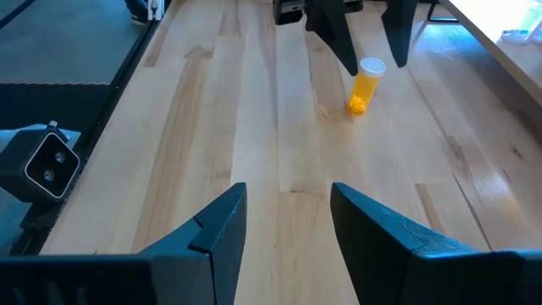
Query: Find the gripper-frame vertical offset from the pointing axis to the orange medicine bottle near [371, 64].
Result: 4.2 cm up
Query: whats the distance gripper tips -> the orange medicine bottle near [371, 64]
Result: 22.2 cm
